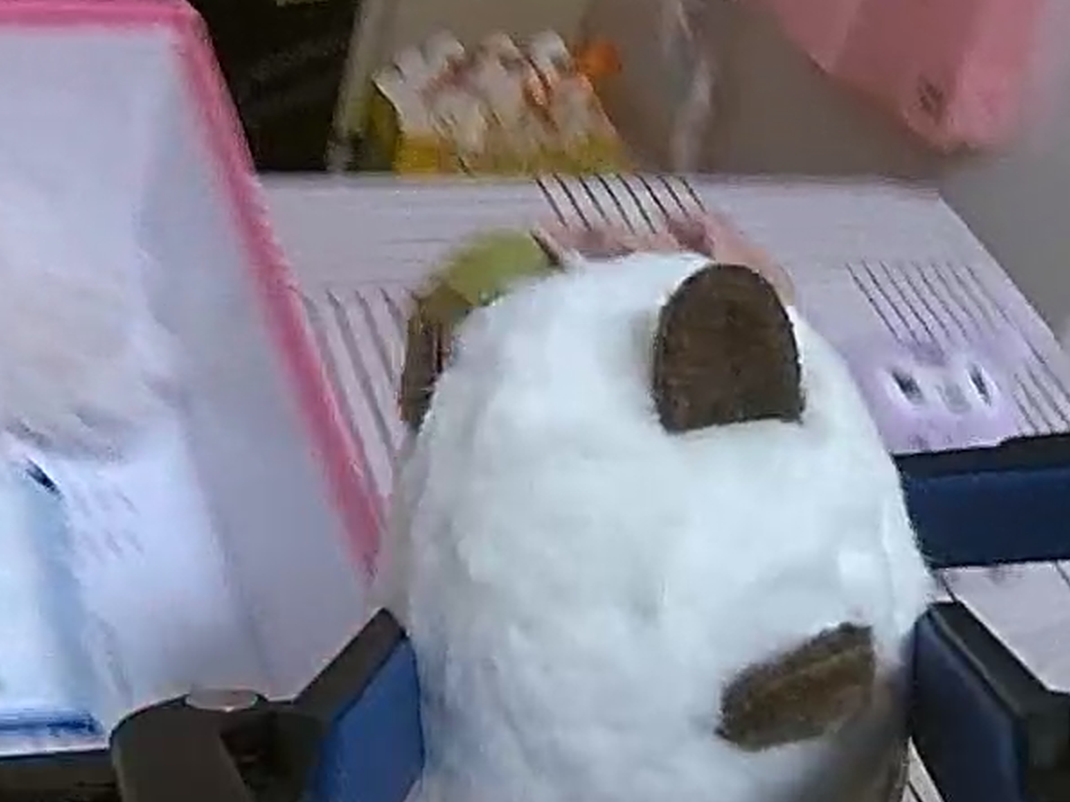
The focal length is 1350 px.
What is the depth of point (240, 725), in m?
0.103
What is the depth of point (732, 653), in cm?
12.8
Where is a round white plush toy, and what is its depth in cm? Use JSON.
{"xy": [655, 579], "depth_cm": 12.7}
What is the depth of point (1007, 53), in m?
1.023
